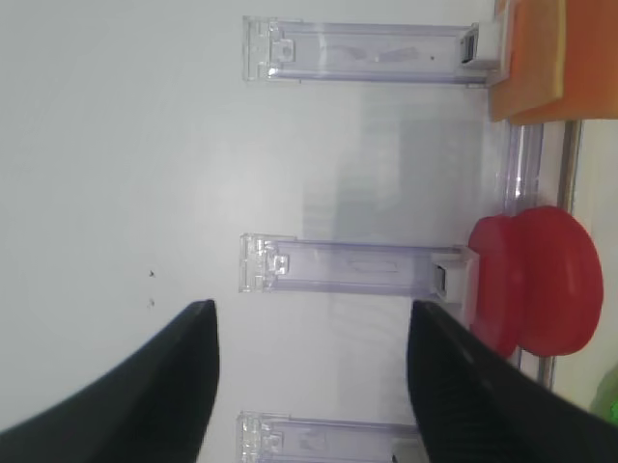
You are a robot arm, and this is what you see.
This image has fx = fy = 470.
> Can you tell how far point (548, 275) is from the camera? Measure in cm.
24.0 cm.
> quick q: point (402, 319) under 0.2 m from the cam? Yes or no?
No.
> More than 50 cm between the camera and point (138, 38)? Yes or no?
No.
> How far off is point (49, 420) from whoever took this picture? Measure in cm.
6.8 cm.
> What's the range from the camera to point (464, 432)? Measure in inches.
3.2 in.
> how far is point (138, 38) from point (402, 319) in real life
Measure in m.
0.254 m.
